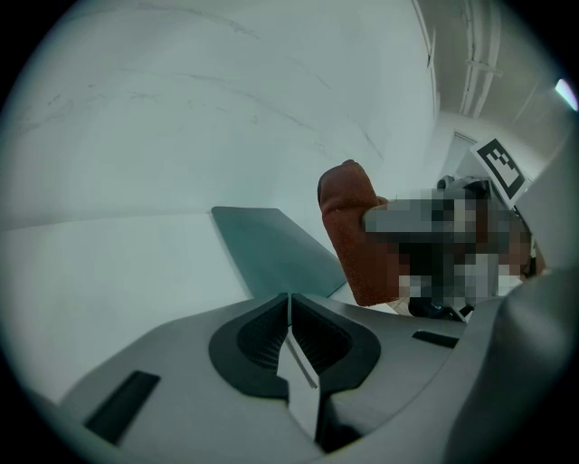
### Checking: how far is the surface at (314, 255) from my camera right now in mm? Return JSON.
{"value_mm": 211}

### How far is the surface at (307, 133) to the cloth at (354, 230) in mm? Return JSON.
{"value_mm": 253}

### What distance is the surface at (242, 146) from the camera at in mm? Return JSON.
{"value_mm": 205}

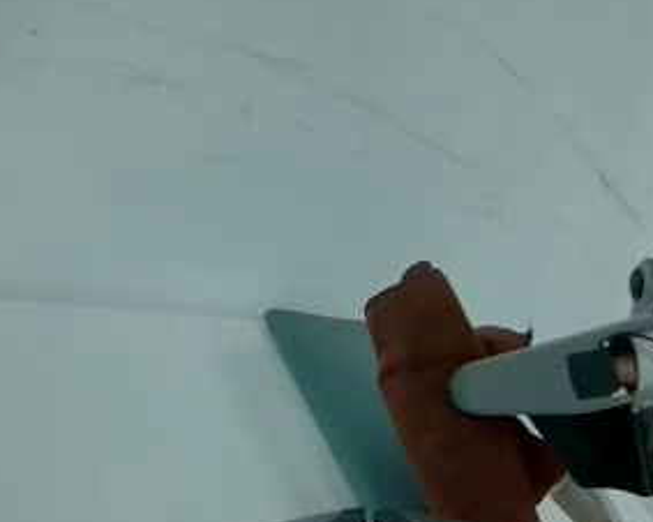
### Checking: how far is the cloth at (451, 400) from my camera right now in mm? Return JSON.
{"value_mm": 156}

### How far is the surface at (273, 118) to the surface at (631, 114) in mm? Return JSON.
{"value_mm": 534}

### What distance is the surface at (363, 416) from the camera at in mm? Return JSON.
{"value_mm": 227}

